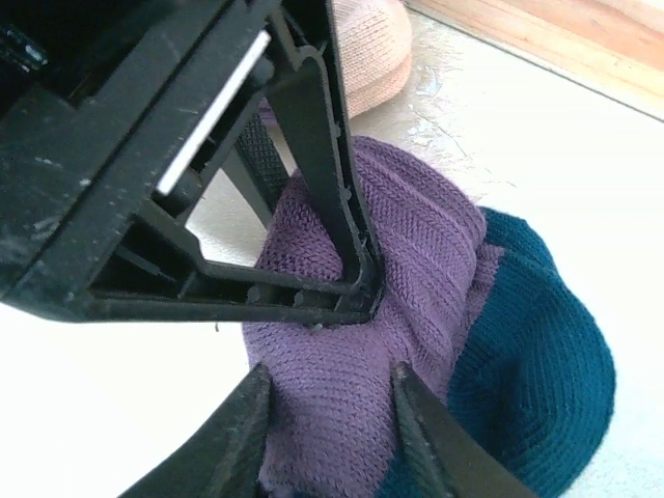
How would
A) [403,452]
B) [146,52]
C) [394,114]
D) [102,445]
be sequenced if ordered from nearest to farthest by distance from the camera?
[146,52] → [403,452] → [102,445] → [394,114]

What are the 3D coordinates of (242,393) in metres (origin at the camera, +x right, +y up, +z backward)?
(-0.016, -0.026, -0.073)

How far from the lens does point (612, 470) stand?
0.115 m

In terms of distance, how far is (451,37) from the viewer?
0.535 ft

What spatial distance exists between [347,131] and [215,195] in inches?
3.33

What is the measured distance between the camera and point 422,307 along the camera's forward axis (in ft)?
0.325

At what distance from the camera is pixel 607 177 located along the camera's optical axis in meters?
0.141

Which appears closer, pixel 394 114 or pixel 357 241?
pixel 357 241

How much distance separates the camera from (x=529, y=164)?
0.145m

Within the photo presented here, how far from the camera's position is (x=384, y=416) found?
0.251 feet

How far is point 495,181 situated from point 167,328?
124mm

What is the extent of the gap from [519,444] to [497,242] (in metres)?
0.053

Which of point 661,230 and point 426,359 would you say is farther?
point 661,230

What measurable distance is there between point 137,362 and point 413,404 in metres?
0.100

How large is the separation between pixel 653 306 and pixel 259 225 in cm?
13.0

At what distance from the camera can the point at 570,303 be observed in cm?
10.2

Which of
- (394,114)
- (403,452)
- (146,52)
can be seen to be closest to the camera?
(146,52)

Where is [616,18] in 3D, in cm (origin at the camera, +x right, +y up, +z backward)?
(9.2, 7.3, -13.1)

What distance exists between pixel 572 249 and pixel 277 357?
0.107m

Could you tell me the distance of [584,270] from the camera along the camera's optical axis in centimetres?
13.2

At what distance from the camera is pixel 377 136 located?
15.2 centimetres

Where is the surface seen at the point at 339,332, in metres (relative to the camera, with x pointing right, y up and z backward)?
(0.002, -0.018, -0.086)

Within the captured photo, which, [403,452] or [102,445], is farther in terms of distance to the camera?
[102,445]
